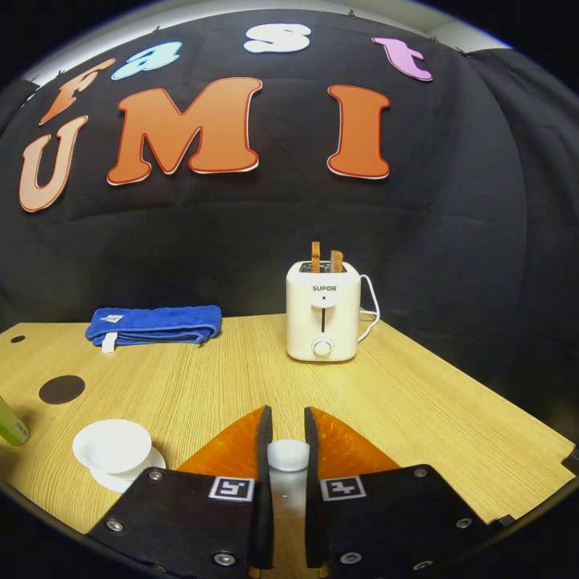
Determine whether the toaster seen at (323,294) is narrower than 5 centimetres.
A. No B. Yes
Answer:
A.
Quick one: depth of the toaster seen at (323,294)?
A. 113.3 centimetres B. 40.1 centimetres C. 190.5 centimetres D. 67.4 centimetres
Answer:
B.
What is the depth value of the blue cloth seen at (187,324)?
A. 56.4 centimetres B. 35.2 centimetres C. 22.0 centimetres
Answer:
A.
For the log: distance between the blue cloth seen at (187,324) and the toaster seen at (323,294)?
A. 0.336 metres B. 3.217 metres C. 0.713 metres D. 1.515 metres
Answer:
A.
